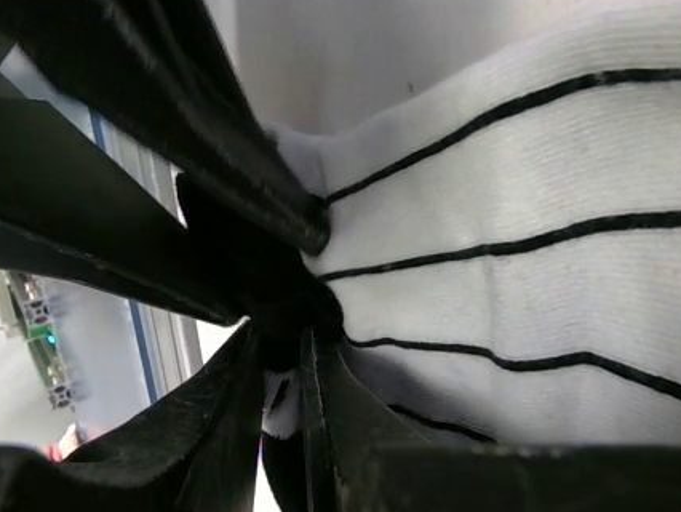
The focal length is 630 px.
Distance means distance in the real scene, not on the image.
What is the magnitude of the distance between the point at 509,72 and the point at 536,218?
0.78 inches

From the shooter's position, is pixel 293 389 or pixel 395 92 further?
pixel 293 389

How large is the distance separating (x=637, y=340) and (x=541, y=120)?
1.19 inches

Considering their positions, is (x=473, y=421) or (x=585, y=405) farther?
(x=473, y=421)

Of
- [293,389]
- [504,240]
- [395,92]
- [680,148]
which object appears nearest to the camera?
[680,148]

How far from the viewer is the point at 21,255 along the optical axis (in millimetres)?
107

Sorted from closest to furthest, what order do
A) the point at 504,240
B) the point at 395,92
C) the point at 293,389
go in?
the point at 504,240, the point at 395,92, the point at 293,389

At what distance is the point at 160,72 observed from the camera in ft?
0.302

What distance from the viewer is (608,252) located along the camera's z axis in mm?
80

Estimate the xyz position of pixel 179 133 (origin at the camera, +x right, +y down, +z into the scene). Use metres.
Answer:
(-0.026, -0.020, 0.099)

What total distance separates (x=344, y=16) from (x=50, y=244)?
6.9 centimetres

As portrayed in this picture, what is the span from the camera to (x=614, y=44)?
7.4 cm

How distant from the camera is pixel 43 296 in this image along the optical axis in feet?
2.376

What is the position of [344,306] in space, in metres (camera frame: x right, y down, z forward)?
(0.001, 0.010, 0.131)

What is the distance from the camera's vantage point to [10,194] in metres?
0.111

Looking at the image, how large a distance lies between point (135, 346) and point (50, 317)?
0.465m

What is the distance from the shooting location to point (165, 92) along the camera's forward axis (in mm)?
94

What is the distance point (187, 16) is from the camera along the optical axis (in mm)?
113

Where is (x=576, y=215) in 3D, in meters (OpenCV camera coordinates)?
(0.030, -0.005, 0.082)

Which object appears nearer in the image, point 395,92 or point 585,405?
point 585,405

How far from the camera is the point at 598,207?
79mm

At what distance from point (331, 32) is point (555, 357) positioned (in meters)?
0.075

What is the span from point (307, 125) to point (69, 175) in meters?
0.053
